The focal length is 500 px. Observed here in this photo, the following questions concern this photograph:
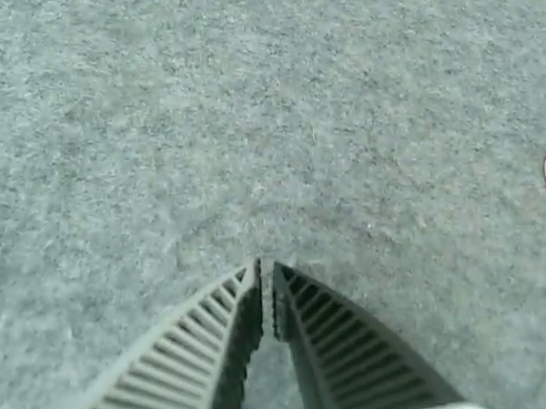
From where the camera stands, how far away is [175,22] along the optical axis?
10.13 inches

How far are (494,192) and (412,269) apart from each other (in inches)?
2.52

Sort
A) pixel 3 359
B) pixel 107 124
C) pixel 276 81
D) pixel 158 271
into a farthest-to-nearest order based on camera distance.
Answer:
pixel 276 81
pixel 107 124
pixel 158 271
pixel 3 359

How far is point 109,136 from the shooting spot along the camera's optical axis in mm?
216

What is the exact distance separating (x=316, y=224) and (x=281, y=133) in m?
0.05

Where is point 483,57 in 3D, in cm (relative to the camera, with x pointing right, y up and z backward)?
(12.1, 8.5, -28.2)

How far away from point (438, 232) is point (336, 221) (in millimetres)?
46

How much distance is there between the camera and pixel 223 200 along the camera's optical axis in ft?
0.68

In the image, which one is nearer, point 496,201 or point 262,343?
point 262,343

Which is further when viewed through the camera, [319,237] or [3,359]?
[319,237]

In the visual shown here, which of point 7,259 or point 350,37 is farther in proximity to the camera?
point 350,37

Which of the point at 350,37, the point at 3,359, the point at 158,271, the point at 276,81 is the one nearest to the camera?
the point at 3,359

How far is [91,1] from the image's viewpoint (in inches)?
10.07

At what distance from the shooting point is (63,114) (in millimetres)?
218

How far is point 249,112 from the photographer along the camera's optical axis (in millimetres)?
235

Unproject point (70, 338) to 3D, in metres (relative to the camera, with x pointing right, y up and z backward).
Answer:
(-0.068, -0.045, -0.174)

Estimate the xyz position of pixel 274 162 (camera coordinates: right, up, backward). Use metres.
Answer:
(0.001, 0.019, -0.222)

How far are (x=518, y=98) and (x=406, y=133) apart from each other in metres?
0.08

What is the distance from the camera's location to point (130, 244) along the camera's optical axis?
0.19 meters

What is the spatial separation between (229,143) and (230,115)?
1.6cm

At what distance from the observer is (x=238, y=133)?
22.8 centimetres

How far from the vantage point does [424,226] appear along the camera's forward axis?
8.52 inches

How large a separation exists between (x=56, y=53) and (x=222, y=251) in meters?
0.12
